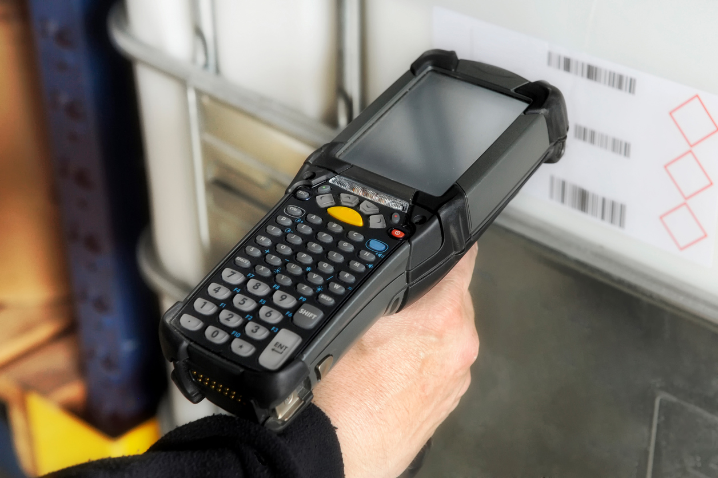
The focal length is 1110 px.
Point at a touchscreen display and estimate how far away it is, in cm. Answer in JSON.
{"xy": [434, 133], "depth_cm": 48.5}
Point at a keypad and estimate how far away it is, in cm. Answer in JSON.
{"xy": [288, 277], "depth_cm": 44.5}
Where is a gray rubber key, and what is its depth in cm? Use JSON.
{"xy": [279, 349], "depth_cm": 41.9}
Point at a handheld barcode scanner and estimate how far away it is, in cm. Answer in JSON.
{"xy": [361, 233], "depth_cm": 45.5}
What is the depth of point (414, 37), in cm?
51.8
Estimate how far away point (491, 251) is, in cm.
54.2
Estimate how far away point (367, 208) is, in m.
0.46
